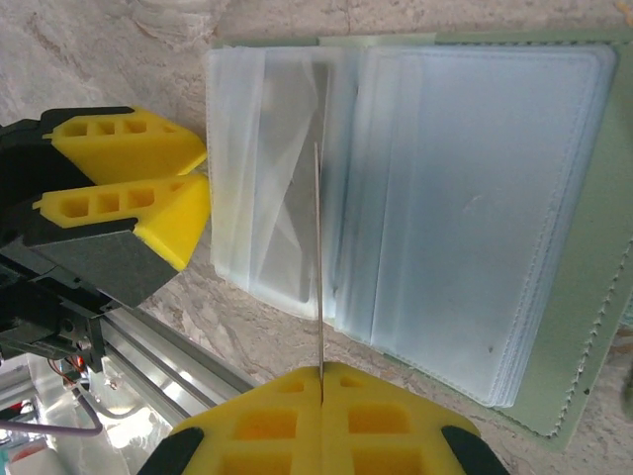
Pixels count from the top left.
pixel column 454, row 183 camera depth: 11 cm.
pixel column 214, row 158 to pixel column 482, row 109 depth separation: 6 cm.
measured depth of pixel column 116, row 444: 42 cm.
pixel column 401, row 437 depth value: 6 cm.
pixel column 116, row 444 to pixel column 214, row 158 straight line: 41 cm.
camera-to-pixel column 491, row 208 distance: 10 cm.
